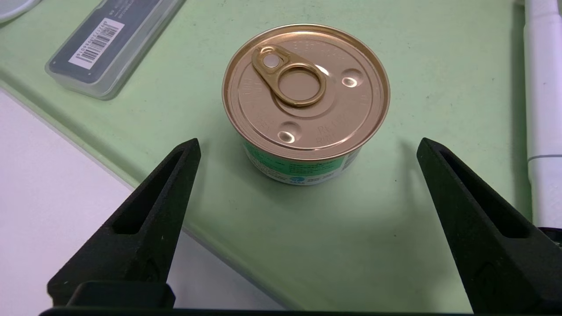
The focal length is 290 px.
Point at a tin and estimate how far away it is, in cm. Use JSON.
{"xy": [307, 88], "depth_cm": 11.6}
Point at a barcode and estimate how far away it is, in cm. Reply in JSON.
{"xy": [98, 41], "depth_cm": 15.4}
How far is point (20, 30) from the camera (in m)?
0.178
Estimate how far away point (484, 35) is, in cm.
16.9
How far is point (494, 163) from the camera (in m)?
0.137
